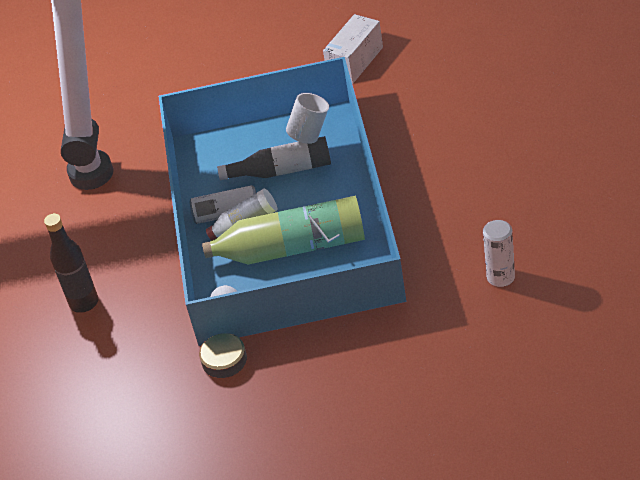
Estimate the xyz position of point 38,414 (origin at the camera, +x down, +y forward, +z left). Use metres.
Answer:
(0.321, 2.713, 0.517)

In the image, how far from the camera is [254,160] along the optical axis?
3.02 m

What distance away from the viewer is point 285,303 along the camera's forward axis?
107.40 inches

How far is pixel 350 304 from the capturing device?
2.76m

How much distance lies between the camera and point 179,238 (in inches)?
110.46

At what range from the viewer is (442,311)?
9.022ft

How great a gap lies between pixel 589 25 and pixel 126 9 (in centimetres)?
109.5

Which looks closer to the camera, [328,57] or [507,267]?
[507,267]

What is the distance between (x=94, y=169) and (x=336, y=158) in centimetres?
50.9

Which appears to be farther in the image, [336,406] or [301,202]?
[301,202]

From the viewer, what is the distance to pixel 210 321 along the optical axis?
8.957ft

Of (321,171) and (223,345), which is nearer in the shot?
(223,345)

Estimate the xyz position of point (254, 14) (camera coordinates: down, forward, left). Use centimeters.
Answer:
(-52.7, 344.8, 15.3)

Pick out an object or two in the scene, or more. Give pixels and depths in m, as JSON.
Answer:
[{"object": "box", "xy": [356, 44], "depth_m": 3.201}, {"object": "bottle", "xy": [243, 211], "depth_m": 2.899}]

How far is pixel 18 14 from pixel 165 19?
37.9 centimetres

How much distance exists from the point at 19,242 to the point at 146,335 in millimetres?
403

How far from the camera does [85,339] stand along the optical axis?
2.82 meters

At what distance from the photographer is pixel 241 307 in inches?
106.95
